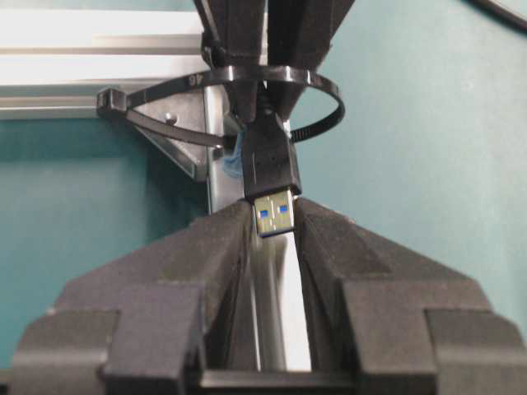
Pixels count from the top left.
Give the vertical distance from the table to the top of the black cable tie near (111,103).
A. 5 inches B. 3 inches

B. 3 inches

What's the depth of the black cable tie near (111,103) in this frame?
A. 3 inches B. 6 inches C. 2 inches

B. 6 inches

